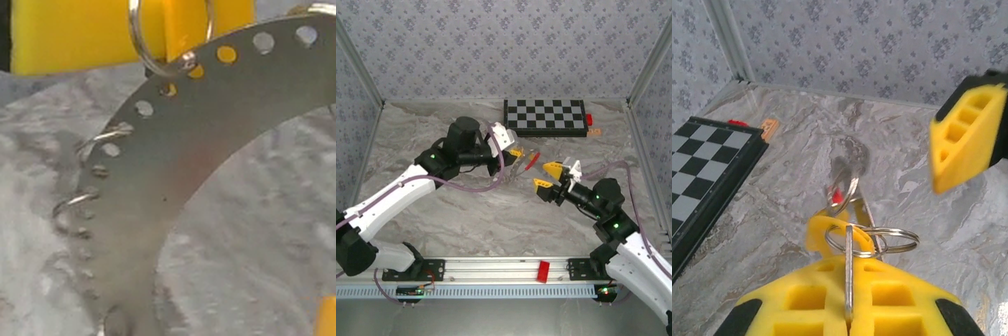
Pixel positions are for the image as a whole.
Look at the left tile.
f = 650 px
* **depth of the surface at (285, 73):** 13.6cm
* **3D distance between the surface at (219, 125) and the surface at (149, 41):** 2.4cm
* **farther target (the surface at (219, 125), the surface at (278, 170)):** the surface at (278, 170)
